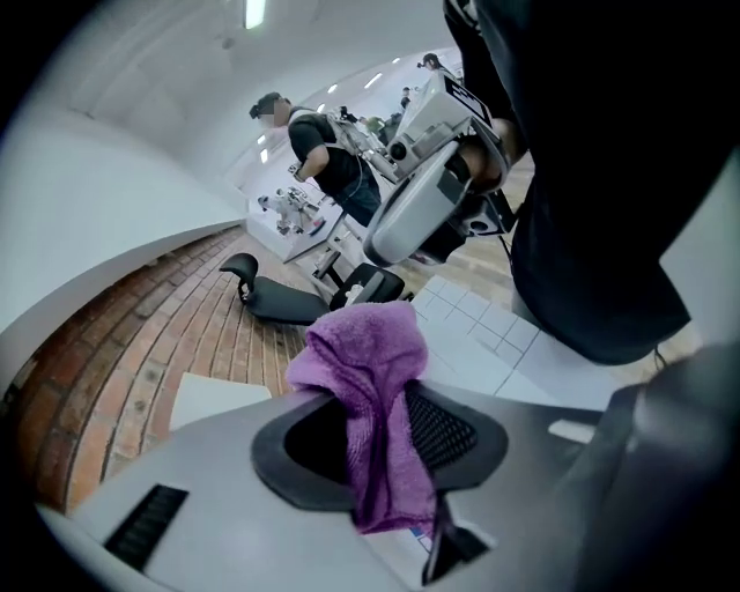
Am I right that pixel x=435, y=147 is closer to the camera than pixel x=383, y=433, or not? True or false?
False

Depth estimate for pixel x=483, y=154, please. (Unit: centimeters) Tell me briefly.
Looks like 10.2cm.

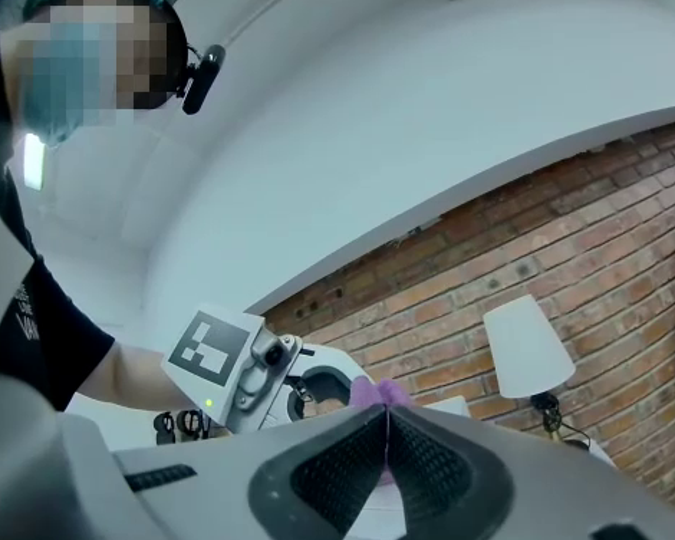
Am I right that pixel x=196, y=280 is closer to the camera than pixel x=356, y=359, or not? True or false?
False

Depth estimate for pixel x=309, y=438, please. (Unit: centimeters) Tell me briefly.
Looks like 6.7cm.

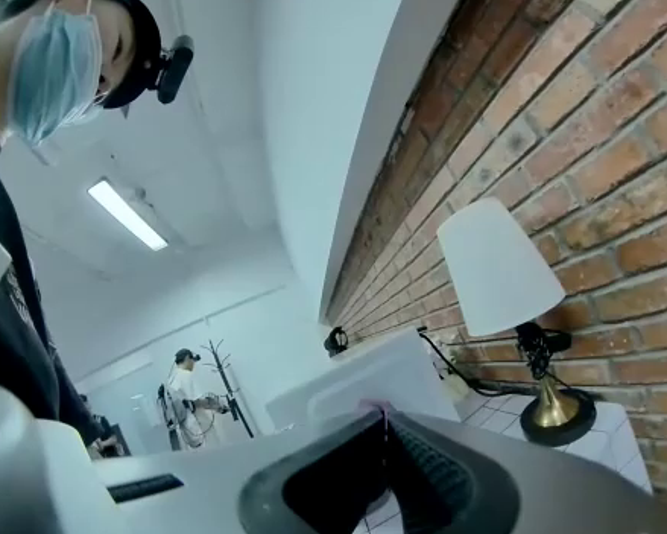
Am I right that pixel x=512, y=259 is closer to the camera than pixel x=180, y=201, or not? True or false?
True

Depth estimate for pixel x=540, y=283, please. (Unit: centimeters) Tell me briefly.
Looks like 21.3cm.

